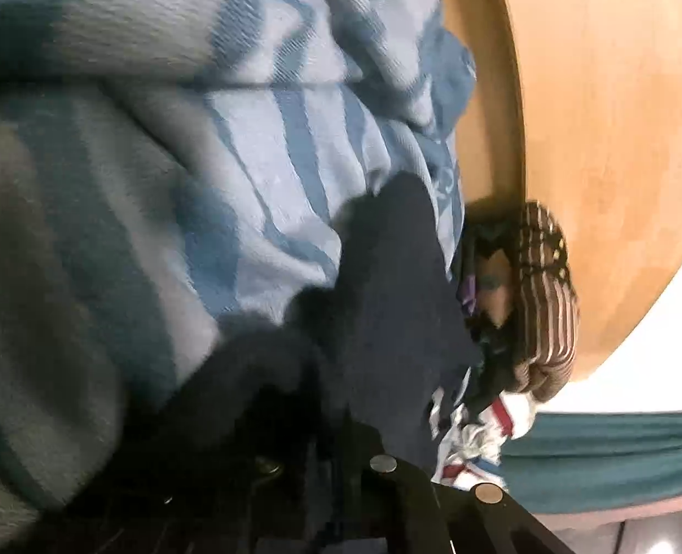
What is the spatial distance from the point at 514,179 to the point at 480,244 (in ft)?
0.30

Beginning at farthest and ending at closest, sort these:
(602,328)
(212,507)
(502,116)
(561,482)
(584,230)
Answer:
(561,482) → (602,328) → (584,230) → (502,116) → (212,507)

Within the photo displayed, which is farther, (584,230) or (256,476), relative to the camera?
(584,230)

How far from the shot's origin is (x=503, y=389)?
1.190 feet

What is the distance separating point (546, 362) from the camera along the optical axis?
286 mm

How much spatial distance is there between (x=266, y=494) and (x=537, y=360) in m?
0.31

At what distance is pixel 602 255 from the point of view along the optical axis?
15.34 inches

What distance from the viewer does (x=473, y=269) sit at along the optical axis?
364mm

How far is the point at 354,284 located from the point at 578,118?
11.78 inches

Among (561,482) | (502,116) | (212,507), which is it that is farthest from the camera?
(561,482)

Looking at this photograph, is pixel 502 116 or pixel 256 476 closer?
pixel 256 476

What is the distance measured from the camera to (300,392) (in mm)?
98

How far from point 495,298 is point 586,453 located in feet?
3.41

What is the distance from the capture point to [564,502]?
77.4cm

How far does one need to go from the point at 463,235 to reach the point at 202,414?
1.254ft

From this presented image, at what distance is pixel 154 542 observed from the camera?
0.144 ft

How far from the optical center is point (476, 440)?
65.6 centimetres

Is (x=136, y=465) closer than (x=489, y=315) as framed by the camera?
Yes

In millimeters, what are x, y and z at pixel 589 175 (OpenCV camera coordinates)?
(278, -120, 291)

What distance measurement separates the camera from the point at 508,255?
0.35m

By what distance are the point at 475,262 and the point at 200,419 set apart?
1.164 ft

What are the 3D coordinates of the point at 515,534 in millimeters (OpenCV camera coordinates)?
(39, 54, 50)

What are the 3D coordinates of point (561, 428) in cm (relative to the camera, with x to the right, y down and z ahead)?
(80.0, 51.1, 92.7)
